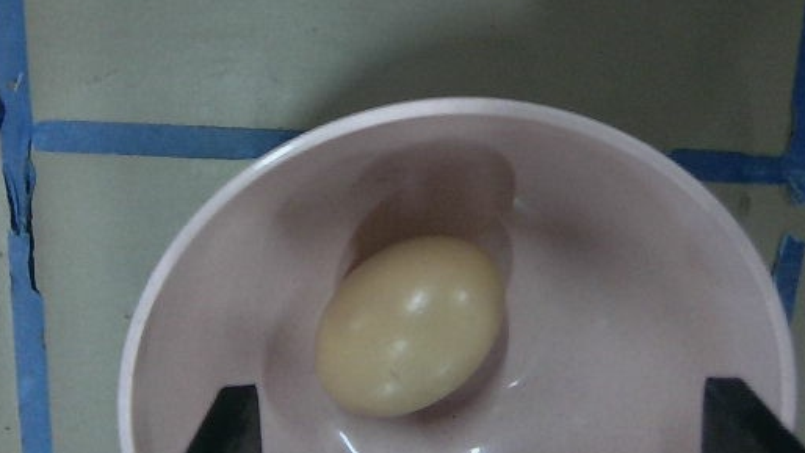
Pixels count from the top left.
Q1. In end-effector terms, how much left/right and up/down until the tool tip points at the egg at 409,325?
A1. 0.015 m left, 0.006 m up

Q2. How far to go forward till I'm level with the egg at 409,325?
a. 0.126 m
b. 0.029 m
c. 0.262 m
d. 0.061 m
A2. b. 0.029 m

